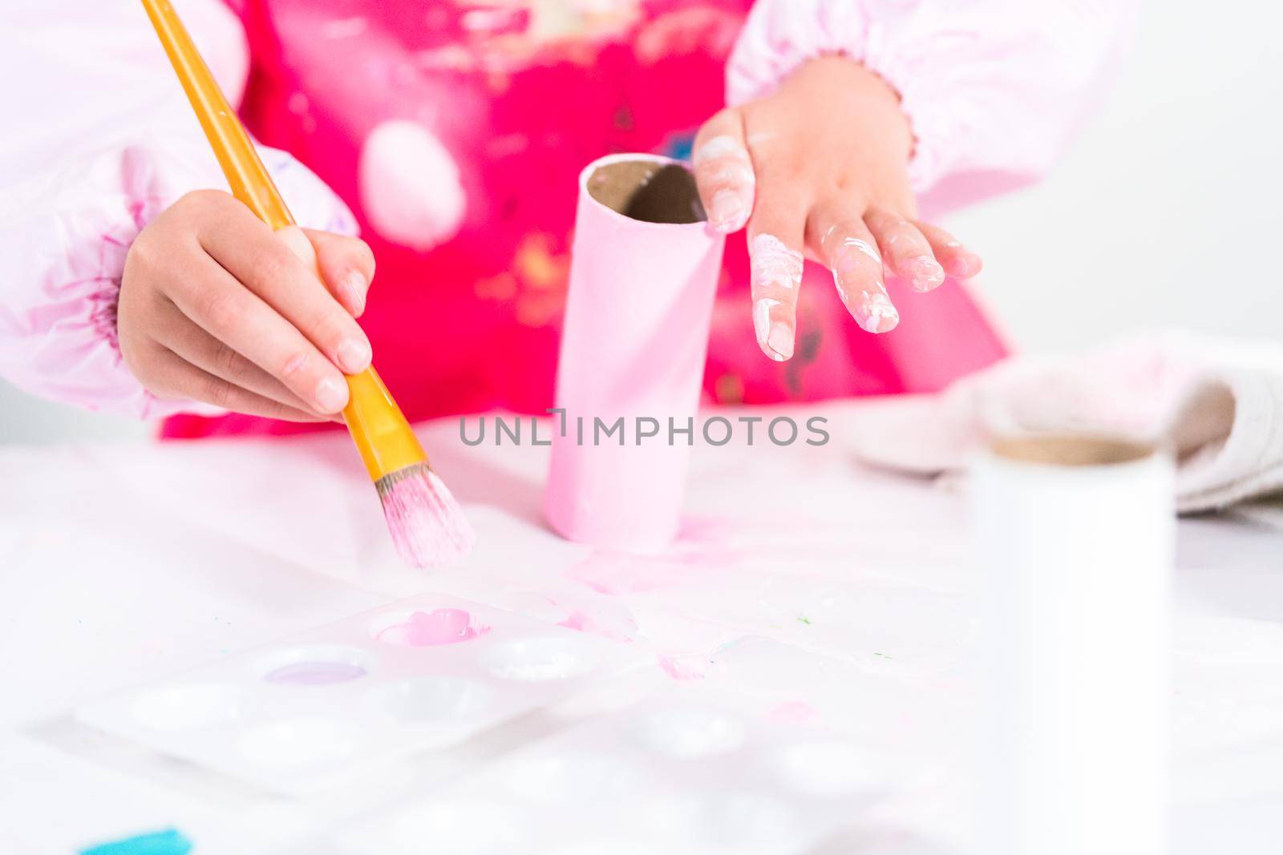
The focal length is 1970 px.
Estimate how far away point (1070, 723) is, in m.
0.445
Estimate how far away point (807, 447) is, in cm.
78.9
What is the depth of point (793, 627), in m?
0.603
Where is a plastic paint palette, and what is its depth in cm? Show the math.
Pixel: (361, 691)
Edges: (83, 722), (641, 656)
Apparent size = √((641 − 83)² + (722 − 656)²) = 562 px
Actual size ≈ 15.5 cm
Depth = focal length × actual size / apparent size = 1970 × 15.5 / 562 = 54.3 cm
